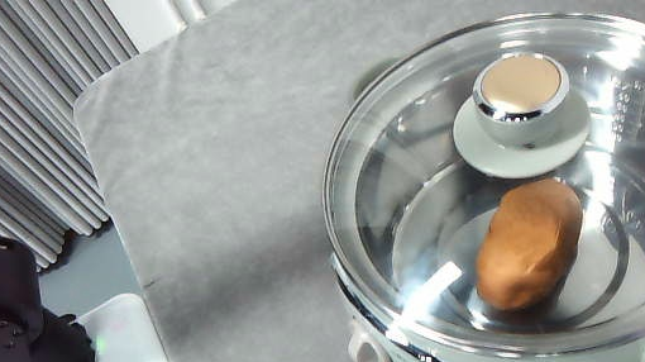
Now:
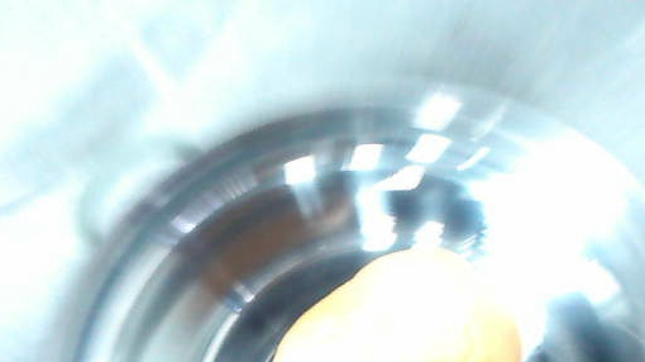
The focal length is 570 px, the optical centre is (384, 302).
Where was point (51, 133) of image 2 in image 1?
[302, 99]
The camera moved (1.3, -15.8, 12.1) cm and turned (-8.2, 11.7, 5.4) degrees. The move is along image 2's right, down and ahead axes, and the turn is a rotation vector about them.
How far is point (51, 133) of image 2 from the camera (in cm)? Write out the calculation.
In image 1: (302, 99)
Lens distortion: small
Without the rotation = (302, 99) rotated by (8.2, -11.7, -5.4) degrees = (142, 2)
Shift in y = 2 - 133 = -131 px
Pixels from centre = 2 - 302 = -300 px
Depth = (focal length × move down - pixels from centre × move ahead) / shift = (570 × (-15.8) - (-300) × 12.1) / (-131) = (-9006 - (-3630)) / (-131) = -5376 / (-131) = 41.0 cm
